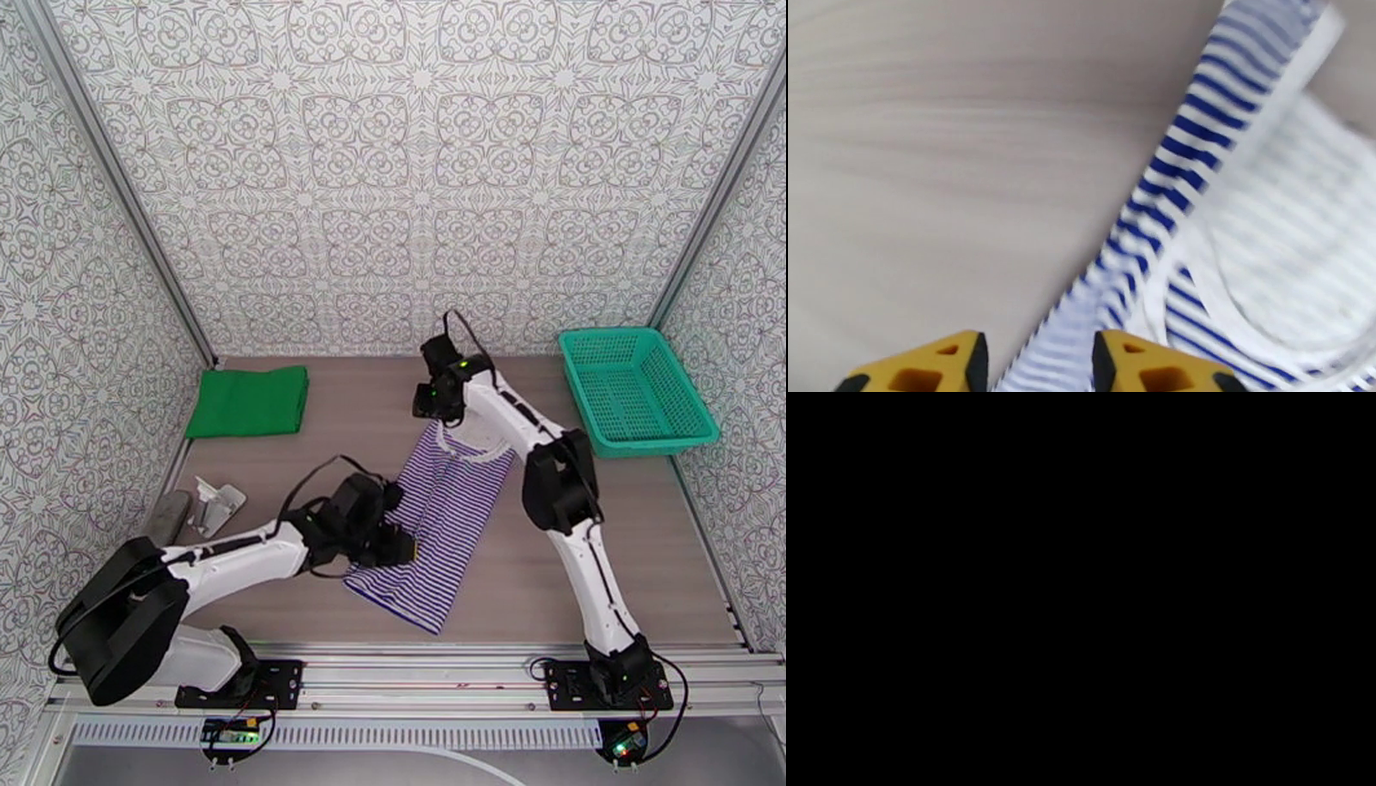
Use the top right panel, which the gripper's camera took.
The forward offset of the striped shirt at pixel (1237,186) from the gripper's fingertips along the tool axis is 0.060m.
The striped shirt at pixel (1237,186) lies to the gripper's right.
